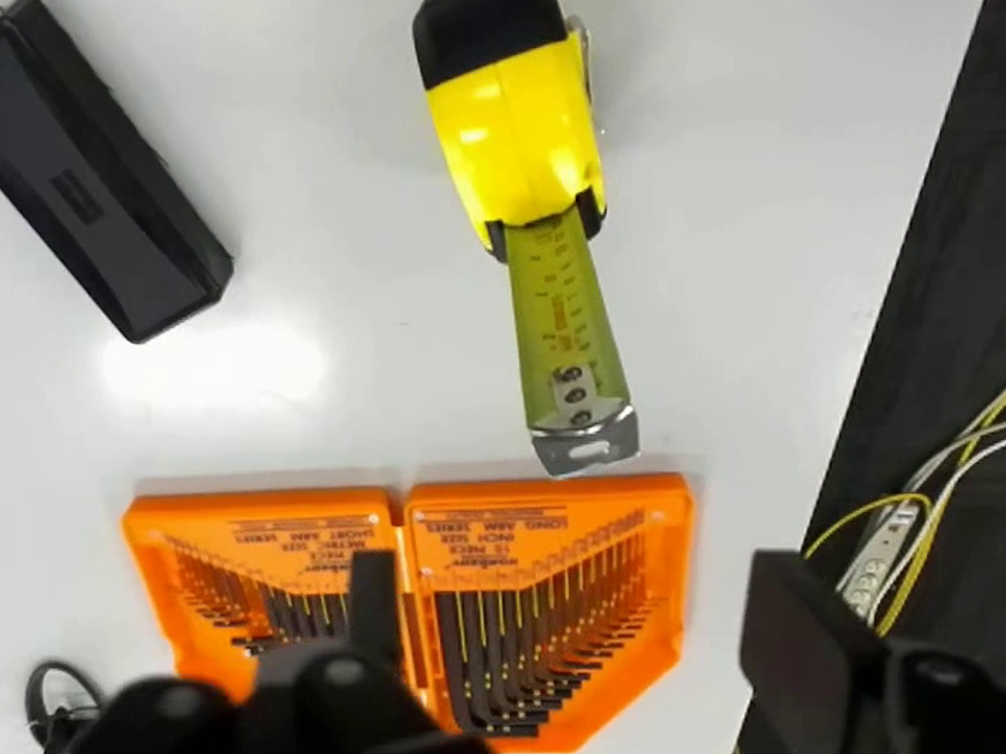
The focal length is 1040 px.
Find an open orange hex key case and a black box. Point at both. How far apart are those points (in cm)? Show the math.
Open orange hex key case: pixel (620, 683), depth ~ 53.9 cm
Black box: pixel (75, 169), depth ~ 37.1 cm
Difference across the image ~ 31.7 cm
Depth difference = 53.9 - 37.1 = 16.8 cm
Total distance = sqrt(difference across the image**2 + depth difference**2) = sqrt(31.7**2 + 16.8**2) = 35.9 cm
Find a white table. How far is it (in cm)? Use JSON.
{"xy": [740, 294], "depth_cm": 41.5}
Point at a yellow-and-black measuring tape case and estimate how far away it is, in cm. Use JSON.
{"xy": [514, 125], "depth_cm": 30.3}
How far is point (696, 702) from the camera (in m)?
0.568
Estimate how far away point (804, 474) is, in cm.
46.8
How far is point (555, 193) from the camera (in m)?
0.314
